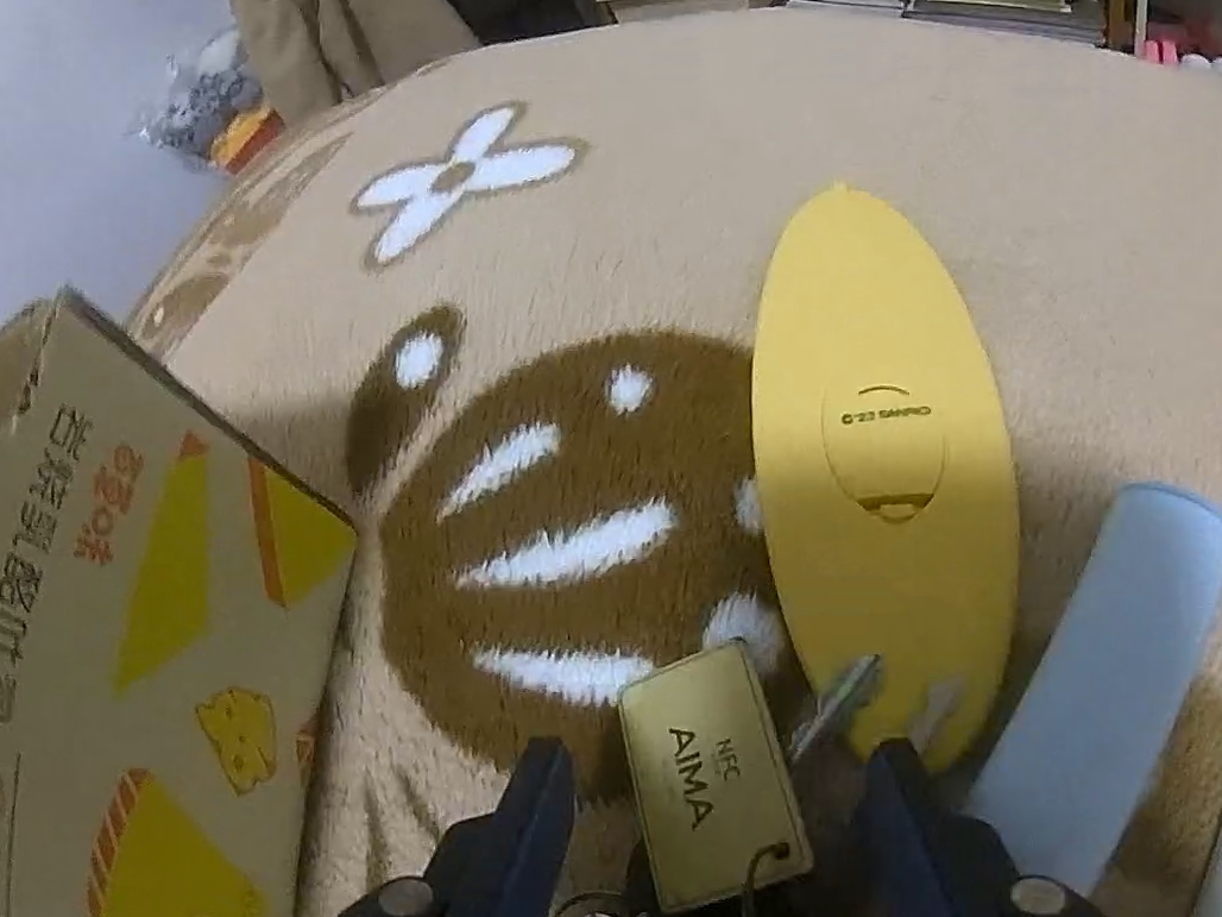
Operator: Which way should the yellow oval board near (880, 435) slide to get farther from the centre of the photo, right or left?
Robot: Right
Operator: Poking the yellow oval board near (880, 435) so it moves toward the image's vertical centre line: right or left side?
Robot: Right
